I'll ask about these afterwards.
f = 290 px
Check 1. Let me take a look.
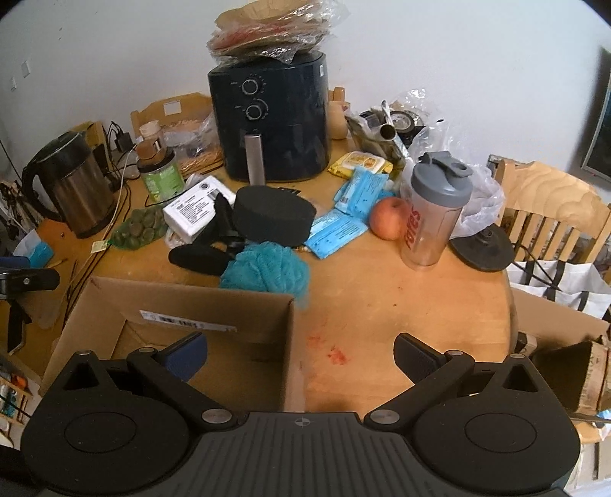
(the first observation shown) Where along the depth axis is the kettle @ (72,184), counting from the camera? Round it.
0.48 metres from the camera.
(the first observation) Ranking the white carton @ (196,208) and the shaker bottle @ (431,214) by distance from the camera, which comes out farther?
That would be the white carton.
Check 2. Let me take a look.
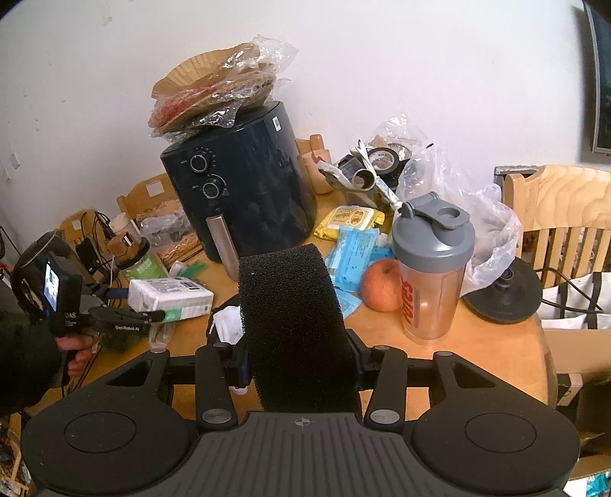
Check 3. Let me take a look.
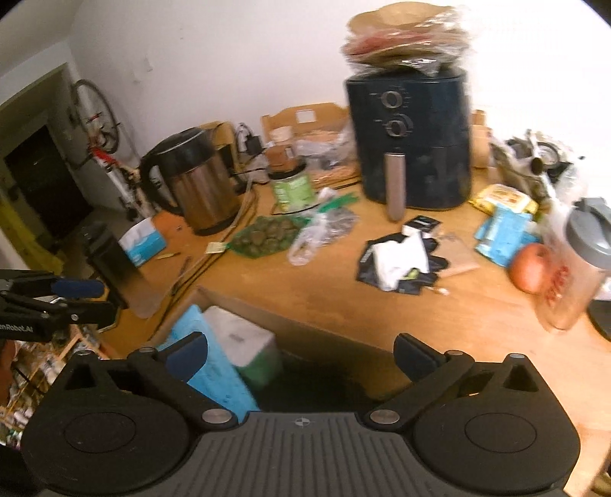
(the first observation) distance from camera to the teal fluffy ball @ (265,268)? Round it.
The camera is 0.35 metres from the teal fluffy ball @ (265,268).
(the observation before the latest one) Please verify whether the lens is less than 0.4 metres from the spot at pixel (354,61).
no
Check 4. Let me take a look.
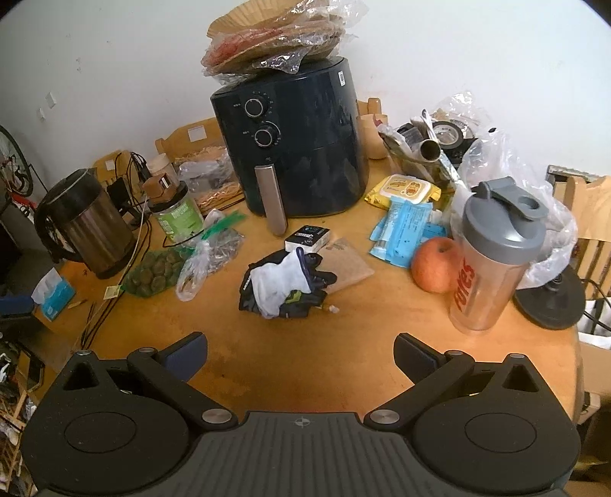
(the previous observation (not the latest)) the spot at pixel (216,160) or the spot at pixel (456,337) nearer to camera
The spot at pixel (456,337).
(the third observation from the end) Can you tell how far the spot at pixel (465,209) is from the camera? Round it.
Roughly 0.39 metres.
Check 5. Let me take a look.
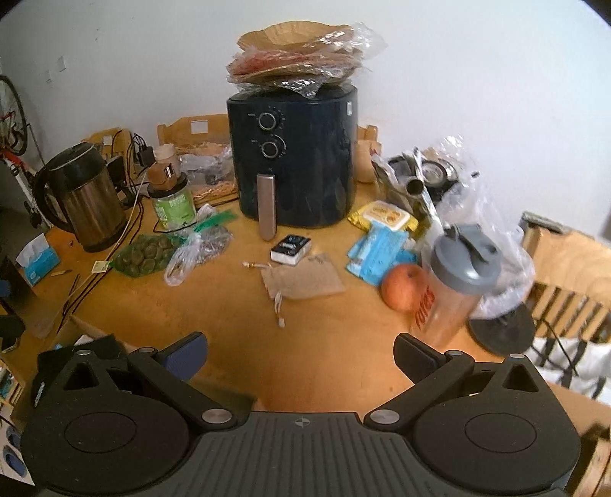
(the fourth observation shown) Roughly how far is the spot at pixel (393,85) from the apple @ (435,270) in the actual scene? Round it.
The distance is about 0.53 metres.
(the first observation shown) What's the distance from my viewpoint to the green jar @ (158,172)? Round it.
Roughly 0.55 metres from the viewpoint.
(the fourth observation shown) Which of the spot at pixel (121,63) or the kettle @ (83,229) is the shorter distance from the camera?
The kettle @ (83,229), I think.
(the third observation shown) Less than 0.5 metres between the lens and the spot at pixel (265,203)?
no
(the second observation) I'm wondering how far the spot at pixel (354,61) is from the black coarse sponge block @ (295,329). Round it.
Close to 0.73 metres.
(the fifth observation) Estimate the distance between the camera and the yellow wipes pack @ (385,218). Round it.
It's about 0.54 metres away.
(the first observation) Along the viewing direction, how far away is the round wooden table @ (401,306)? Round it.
0.41 metres from the camera.
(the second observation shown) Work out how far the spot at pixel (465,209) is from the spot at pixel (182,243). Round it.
About 0.63 metres apart.
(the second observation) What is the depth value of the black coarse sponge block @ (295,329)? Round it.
Maybe 0.12 metres.
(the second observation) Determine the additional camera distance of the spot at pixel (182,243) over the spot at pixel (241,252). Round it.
By about 0.13 metres.
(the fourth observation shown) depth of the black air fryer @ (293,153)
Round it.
The camera is 0.43 metres from the black air fryer @ (293,153).
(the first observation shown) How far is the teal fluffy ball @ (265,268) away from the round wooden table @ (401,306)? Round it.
Roughly 0.21 metres in a straight line.
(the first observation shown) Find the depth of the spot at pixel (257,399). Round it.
0.32 metres or so.
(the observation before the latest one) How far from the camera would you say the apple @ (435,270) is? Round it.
I'd estimate 0.34 metres.
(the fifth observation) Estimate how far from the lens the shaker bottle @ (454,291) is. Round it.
It's 0.28 metres away.
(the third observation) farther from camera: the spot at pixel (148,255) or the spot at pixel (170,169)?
The spot at pixel (148,255) sits farther back.
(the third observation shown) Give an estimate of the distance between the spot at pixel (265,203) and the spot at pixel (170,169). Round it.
Roughly 0.26 metres in a straight line.
